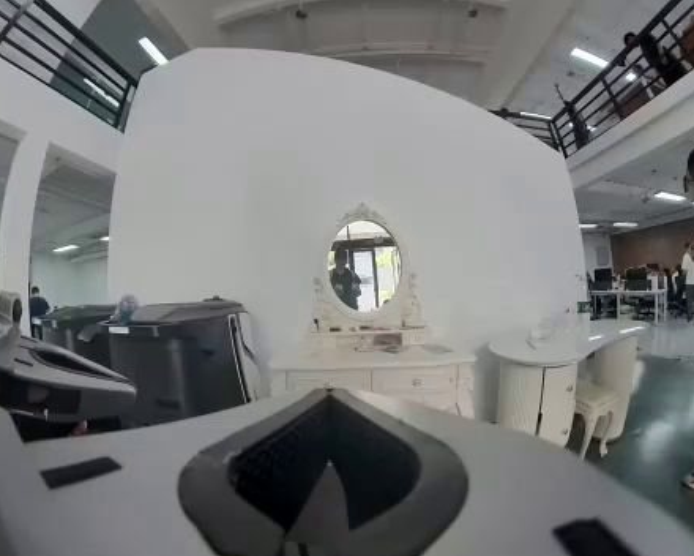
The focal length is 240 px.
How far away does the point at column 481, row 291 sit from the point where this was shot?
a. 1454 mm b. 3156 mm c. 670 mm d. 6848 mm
a.
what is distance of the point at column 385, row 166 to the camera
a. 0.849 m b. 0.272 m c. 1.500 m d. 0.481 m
c.
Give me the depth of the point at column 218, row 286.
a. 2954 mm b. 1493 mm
b.
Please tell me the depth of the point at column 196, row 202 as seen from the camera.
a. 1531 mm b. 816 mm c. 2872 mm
a.
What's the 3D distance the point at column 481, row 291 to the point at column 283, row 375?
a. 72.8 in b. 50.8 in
b.
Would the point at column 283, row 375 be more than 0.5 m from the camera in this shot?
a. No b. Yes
b.
